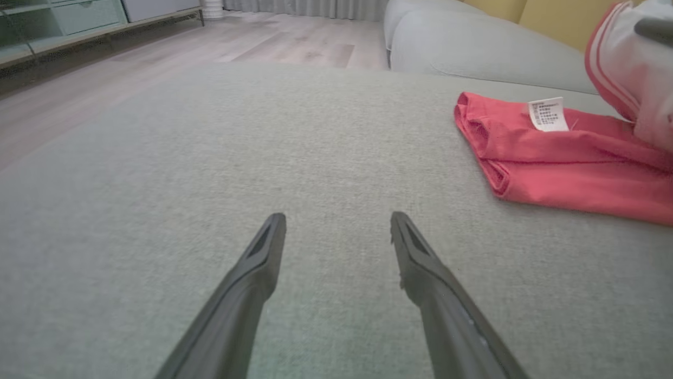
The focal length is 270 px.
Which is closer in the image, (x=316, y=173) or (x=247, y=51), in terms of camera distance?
(x=316, y=173)

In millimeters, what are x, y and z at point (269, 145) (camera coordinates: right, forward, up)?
(-57, 225, 37)

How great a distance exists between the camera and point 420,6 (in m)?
1.444

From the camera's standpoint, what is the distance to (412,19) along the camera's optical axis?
118.6cm

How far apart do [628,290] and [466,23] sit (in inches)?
42.05

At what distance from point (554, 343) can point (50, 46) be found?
6.852ft

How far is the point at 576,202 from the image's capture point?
0.578 feet

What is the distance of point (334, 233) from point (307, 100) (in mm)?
184

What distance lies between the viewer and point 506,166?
20.0 cm

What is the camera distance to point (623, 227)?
170 millimetres

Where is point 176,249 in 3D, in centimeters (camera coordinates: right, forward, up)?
(-9.5, 15.5, -3.6)

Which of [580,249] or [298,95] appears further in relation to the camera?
[298,95]

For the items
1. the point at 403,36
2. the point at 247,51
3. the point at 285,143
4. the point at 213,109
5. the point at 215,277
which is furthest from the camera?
the point at 247,51

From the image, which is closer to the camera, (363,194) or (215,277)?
(215,277)

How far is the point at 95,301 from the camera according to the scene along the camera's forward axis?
132 millimetres

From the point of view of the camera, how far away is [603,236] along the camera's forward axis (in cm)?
16.4

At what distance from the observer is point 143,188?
18.7cm

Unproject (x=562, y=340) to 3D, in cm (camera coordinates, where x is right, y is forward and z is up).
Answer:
(11.3, 12.5, -7.6)

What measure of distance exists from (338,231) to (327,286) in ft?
0.115

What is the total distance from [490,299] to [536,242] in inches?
2.17

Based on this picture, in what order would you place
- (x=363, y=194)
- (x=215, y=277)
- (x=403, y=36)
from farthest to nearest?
(x=403, y=36), (x=363, y=194), (x=215, y=277)

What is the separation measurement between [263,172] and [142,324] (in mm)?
117

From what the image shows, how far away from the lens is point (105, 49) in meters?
1.755
